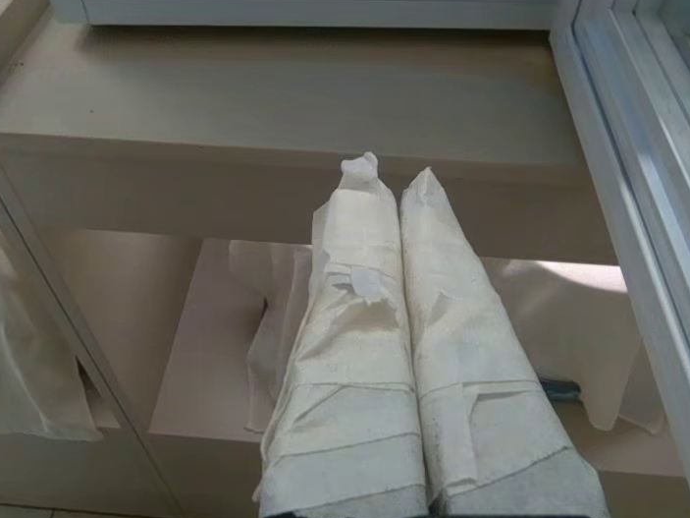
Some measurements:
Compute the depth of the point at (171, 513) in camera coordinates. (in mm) 1057 mm
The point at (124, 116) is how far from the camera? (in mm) 405 mm
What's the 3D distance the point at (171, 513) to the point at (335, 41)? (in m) 0.878 m
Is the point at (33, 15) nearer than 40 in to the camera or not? Yep
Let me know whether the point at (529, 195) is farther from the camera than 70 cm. Nope
